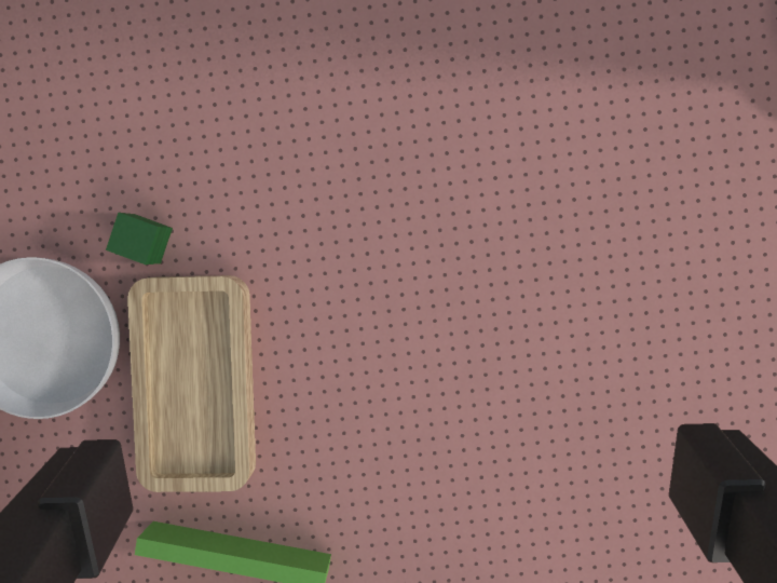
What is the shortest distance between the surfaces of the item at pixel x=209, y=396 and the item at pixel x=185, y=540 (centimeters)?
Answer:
about 2.5 cm
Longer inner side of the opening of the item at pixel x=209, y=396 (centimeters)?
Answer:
about 10.6 cm
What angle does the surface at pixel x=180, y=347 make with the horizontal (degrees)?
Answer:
about 0 deg
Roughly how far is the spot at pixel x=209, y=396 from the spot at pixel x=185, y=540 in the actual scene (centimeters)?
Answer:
about 8.3 cm
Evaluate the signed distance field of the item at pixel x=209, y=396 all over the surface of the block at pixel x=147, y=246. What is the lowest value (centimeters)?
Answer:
about 0.8 cm
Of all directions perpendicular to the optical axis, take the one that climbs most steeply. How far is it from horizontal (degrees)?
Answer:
about 4 deg
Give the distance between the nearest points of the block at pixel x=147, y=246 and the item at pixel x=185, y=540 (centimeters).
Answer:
about 15.4 cm
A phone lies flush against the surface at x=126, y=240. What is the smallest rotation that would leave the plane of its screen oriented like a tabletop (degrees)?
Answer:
about 0 deg
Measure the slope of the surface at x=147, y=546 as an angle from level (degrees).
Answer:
about 1 deg
